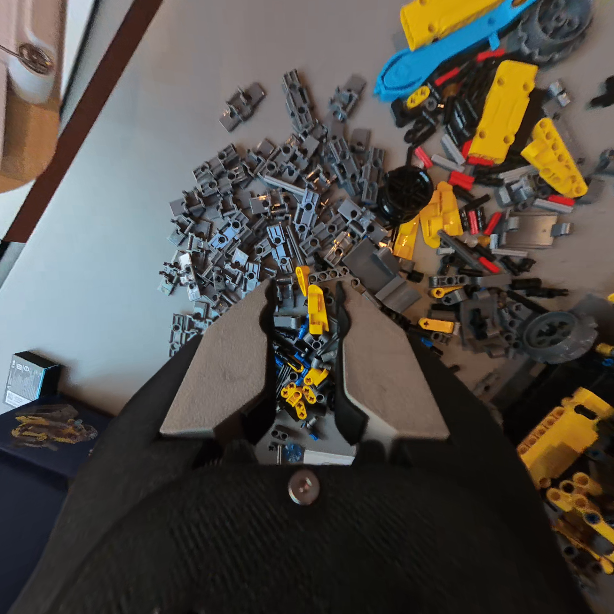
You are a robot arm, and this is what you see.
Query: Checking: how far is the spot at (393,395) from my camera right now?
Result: 72 millimeters
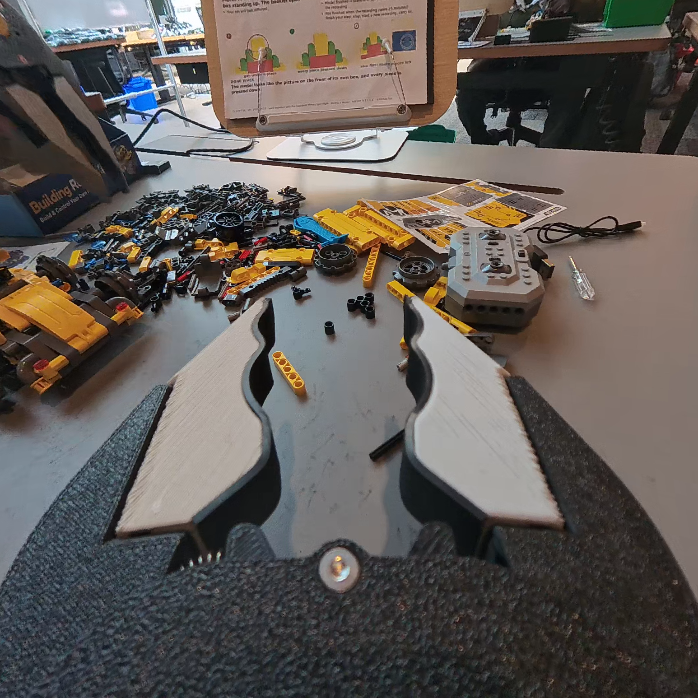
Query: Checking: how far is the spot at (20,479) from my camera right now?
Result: 205 millimeters
